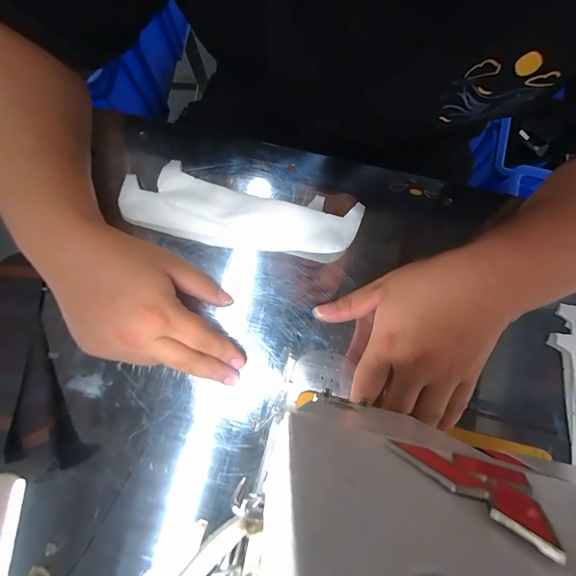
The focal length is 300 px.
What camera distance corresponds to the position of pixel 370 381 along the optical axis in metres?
0.236

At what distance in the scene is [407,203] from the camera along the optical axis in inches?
18.03

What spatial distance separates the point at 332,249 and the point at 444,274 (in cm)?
9.4

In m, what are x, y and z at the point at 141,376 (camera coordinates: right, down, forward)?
(-0.136, 0.082, 0.277)

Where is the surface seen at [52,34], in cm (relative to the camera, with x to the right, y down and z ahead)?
(-20.4, -22.0, 26.0)

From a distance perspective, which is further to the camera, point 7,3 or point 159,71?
point 159,71

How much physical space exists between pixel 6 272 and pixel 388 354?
13.80 inches

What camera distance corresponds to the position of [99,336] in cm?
22.2

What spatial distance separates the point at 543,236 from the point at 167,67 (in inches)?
27.19

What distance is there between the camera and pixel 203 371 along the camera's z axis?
250 millimetres

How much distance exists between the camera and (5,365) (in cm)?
27.4

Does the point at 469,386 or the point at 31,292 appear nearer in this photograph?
the point at 469,386

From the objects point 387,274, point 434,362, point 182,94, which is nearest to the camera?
point 434,362

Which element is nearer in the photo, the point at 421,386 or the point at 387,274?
the point at 421,386

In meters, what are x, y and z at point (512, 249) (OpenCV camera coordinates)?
(0.163, -0.028, 0.217)

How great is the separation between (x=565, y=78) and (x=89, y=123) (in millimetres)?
403

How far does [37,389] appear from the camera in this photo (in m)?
0.271

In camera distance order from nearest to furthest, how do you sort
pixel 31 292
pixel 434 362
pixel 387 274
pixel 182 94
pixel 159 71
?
pixel 434 362, pixel 387 274, pixel 31 292, pixel 159 71, pixel 182 94

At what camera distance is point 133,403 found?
275 millimetres

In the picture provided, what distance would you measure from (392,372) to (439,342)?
4.2 centimetres

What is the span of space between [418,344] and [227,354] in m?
0.156

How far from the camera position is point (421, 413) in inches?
9.33

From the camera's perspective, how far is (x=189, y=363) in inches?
9.55
